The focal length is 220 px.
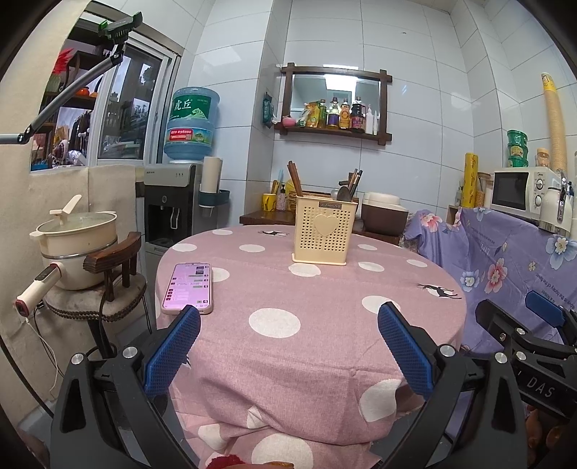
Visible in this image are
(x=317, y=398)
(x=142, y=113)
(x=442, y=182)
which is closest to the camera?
(x=317, y=398)

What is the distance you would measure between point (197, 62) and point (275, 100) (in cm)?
62.9

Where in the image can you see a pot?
(77,242)

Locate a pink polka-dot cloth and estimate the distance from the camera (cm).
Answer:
[307,335], 26.6 cm

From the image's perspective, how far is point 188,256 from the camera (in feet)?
1.594

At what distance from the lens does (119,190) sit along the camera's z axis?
2.660ft

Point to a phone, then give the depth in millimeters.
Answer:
[188,287], 325 millimeters

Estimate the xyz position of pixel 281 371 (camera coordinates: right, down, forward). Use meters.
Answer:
(-0.008, 0.137, 0.206)

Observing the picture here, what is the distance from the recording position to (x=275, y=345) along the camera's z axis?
0.790 feet

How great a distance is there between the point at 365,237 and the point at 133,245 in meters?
0.817

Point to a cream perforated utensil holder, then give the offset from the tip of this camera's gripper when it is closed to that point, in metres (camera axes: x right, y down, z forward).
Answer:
(323, 233), offset (0.080, -0.054, 0.377)

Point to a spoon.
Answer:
[343,193]

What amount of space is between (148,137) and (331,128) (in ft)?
3.587

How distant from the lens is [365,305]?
0.350 m

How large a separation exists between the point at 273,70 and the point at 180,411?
1.639m

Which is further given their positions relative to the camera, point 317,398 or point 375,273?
point 375,273

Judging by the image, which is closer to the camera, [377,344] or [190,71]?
[377,344]

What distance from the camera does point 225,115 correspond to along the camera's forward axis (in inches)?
41.39

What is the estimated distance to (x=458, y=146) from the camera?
112.2 cm

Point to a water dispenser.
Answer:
(173, 205)

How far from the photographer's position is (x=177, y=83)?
0.962 m

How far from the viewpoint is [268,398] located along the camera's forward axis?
18.8cm

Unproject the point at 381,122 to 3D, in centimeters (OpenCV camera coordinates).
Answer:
(60.4, -78.0, 120.4)
